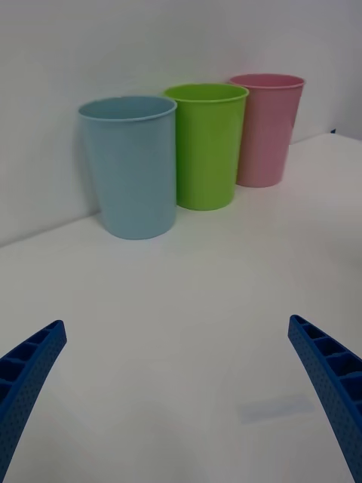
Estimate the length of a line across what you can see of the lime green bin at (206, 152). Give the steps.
Real span ≈ 26.7 cm
Edges: (206, 84), (206, 210)
Apparent span = 210 − 84 = 126 px
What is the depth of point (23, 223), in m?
0.568
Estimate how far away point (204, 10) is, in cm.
56.7
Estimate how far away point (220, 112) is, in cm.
51.8
